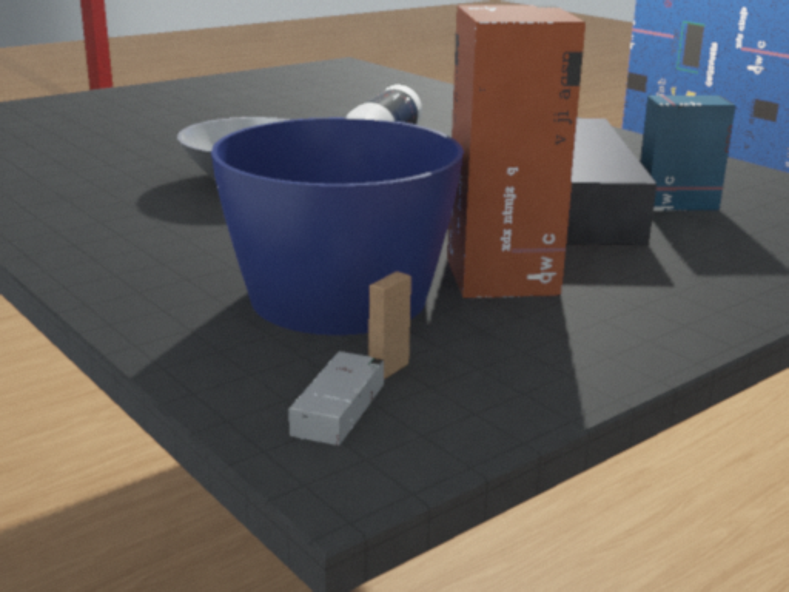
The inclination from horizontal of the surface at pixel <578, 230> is 90 degrees.
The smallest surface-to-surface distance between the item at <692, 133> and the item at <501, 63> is 17 cm.
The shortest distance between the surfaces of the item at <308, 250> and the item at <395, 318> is 3 cm.
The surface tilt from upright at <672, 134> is 0 degrees.
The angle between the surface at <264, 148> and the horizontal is 82 degrees.
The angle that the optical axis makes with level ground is 24 degrees.
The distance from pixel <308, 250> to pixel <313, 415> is 13 cm.
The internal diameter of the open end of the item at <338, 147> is 17 cm.
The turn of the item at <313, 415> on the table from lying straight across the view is 71 degrees.
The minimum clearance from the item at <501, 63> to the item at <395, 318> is 11 cm.
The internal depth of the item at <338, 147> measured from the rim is 11 cm.
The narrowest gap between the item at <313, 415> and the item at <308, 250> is 5 cm.
